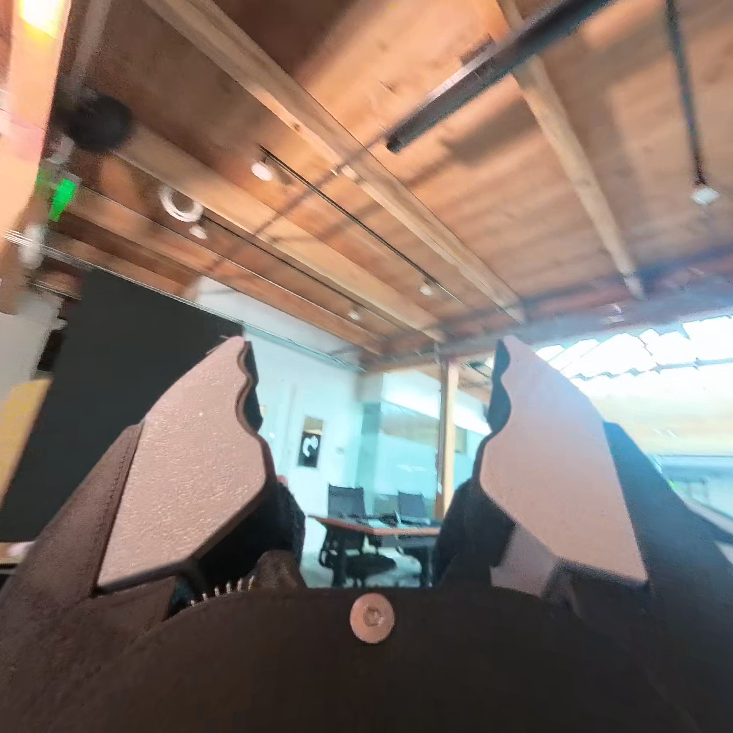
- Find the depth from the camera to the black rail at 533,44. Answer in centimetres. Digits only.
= 168.5
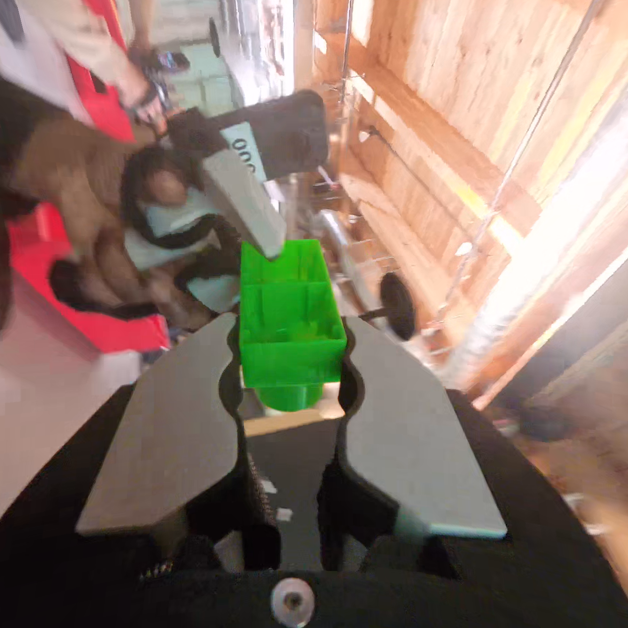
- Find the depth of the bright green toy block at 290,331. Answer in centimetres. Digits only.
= 12.9
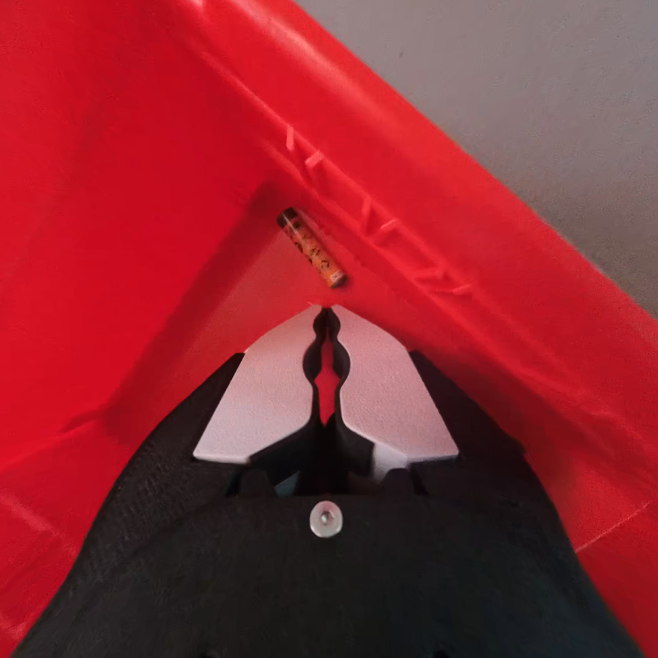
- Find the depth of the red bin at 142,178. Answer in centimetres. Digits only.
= 8.6
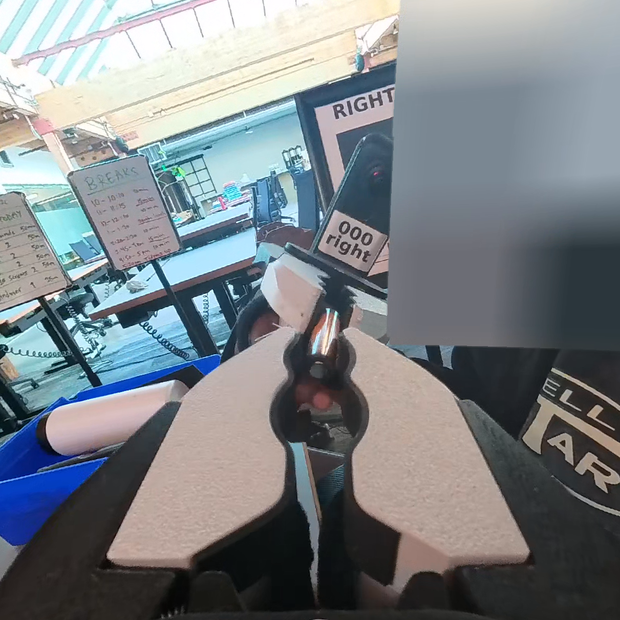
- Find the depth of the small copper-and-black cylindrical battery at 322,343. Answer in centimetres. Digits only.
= 13.7
